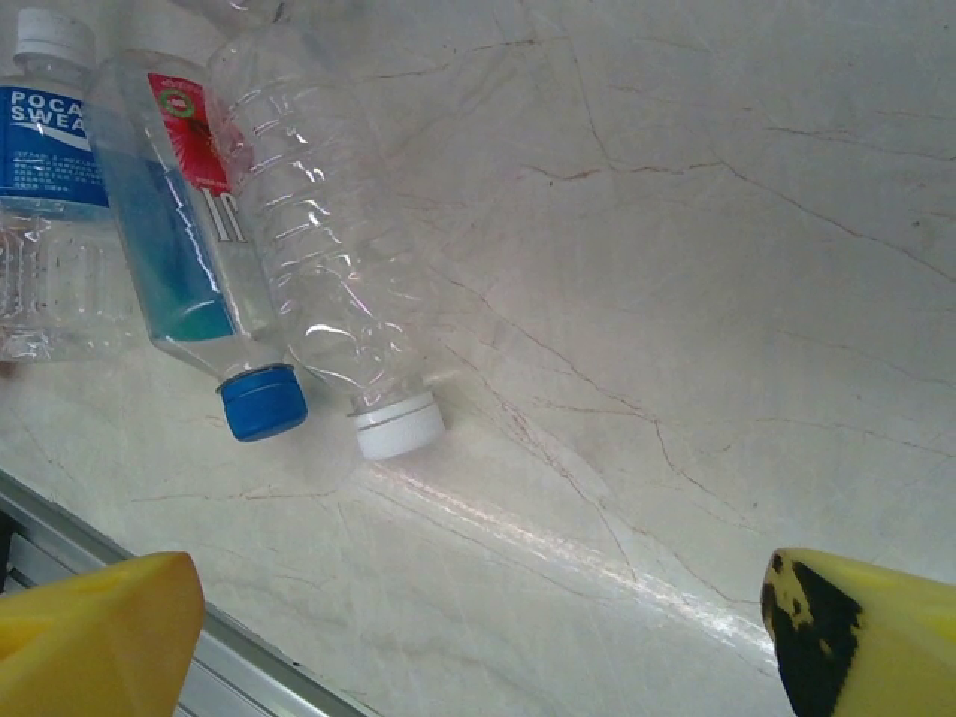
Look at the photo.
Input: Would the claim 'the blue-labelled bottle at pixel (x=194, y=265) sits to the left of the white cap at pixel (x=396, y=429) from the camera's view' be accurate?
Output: yes
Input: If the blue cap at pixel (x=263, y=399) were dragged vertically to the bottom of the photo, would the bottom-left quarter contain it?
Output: yes
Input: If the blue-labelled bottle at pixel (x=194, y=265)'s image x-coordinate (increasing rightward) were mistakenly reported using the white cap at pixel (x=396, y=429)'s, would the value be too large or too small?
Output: too large
